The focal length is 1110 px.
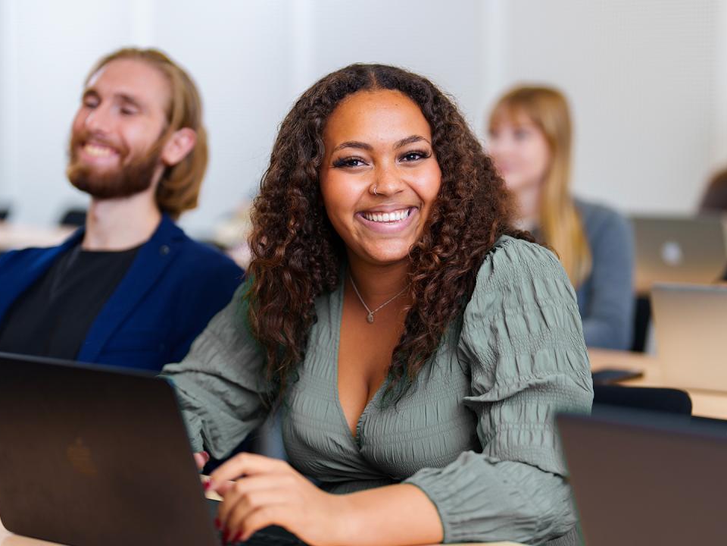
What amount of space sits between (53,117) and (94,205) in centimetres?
694

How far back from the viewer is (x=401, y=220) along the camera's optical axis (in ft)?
6.16

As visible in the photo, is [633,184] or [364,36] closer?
[633,184]

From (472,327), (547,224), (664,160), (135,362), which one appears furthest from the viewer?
(664,160)

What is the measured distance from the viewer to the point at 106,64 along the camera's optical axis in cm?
281

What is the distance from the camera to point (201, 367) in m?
2.03

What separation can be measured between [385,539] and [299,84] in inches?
265

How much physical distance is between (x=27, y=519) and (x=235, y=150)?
6.82 m

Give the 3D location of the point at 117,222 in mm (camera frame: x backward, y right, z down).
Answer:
(-2705, -592, -121)

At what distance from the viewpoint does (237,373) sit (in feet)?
6.62

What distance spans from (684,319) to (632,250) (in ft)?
3.64

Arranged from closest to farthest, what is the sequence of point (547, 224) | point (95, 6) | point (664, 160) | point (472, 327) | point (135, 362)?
point (472, 327), point (135, 362), point (547, 224), point (664, 160), point (95, 6)

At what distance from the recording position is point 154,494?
1.34 metres

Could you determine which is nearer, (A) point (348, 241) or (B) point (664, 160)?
(A) point (348, 241)

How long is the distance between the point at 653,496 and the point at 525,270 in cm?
80

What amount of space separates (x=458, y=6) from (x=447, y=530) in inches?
235

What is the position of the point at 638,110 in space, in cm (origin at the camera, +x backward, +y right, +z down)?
(-627, 156, -92)

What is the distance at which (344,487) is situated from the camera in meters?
1.91

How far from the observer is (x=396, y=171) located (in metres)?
1.87

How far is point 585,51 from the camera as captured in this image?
647cm

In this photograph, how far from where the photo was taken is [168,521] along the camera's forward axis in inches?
53.0

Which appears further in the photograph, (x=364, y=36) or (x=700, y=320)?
(x=364, y=36)

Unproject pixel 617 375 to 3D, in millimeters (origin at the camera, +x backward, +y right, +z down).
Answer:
(-2812, 646, 261)
